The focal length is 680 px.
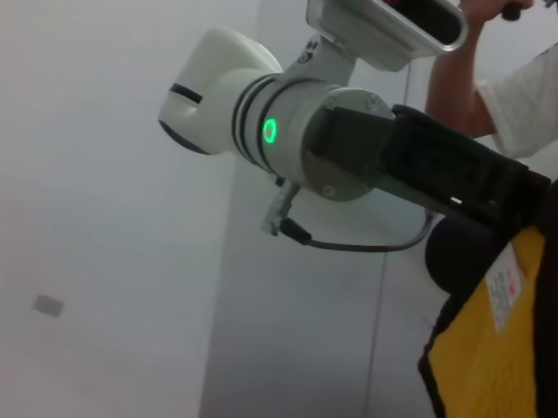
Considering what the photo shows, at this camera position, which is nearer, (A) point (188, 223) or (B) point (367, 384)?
(A) point (188, 223)

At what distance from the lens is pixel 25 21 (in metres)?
0.769

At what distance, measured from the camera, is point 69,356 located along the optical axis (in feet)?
2.524

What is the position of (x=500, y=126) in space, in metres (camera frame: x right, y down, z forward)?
(0.362, -0.137, 1.147)

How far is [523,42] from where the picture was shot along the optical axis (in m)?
1.457

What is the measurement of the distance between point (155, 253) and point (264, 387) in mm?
568

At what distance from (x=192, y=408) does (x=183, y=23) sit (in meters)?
0.462

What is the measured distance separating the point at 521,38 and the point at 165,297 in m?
1.021

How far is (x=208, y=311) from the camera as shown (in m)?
0.821

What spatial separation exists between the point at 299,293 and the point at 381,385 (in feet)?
0.786

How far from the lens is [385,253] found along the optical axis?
1.367 metres

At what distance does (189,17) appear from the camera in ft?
2.724

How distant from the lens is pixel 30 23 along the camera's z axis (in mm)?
771

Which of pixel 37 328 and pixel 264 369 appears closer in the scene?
pixel 37 328

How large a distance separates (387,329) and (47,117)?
82.6cm

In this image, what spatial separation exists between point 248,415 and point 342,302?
27.5 cm

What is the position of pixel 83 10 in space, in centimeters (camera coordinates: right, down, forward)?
(-22.8, -23.3, 79.1)

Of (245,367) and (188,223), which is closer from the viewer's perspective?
(188,223)

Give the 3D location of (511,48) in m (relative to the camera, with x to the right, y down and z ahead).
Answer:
(0.481, -0.334, 1.448)

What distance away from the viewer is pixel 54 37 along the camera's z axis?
2.554 feet

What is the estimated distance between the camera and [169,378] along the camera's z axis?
0.803 metres
